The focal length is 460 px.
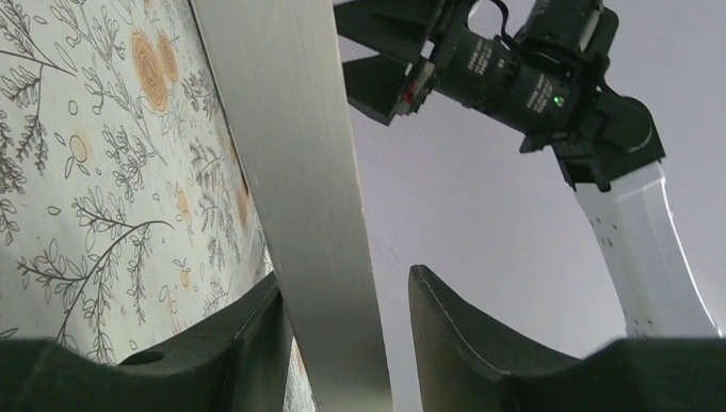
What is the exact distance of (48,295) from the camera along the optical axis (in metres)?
0.11

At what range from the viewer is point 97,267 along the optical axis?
0.14 meters

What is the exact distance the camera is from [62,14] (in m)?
0.15

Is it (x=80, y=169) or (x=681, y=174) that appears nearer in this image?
(x=80, y=169)

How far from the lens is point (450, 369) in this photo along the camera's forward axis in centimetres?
7.7

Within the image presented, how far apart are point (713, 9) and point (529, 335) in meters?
0.50

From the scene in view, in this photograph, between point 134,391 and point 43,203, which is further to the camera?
point 43,203

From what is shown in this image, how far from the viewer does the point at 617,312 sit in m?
0.72

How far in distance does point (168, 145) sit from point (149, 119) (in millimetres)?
22

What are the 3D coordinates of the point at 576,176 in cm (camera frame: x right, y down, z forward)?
(19.0, -2.6, 40.9)

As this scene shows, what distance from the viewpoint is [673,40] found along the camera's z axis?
574 millimetres

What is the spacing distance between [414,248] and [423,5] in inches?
14.58

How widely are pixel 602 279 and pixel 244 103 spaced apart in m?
0.74

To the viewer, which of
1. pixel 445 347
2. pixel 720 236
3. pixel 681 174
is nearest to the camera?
pixel 445 347

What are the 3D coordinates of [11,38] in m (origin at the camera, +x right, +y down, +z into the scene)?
(-0.094, -0.045, 0.121)

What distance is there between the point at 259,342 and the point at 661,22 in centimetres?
66.5

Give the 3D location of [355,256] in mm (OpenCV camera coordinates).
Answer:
(-2, 11, 98)

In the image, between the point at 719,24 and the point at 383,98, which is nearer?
the point at 383,98

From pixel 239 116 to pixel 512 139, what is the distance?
0.57m

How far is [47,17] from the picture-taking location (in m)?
0.14

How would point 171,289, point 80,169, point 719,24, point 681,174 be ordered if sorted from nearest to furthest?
point 80,169
point 171,289
point 719,24
point 681,174

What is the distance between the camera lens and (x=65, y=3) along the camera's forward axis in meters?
0.15

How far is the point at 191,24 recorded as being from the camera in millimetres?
339
